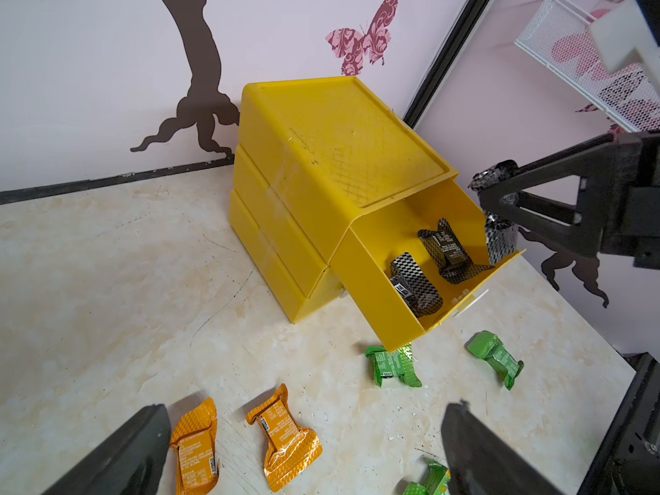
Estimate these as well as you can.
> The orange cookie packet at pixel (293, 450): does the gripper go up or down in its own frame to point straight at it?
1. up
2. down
2.
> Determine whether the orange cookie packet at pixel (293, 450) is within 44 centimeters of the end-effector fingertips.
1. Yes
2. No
1.
